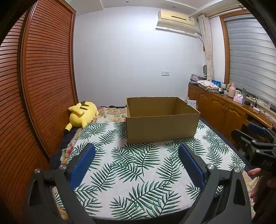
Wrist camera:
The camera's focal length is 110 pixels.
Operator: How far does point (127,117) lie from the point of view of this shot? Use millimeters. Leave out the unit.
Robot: 367
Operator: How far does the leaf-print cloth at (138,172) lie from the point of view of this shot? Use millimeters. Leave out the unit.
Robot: 291
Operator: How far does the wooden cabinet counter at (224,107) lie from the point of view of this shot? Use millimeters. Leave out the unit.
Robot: 1176
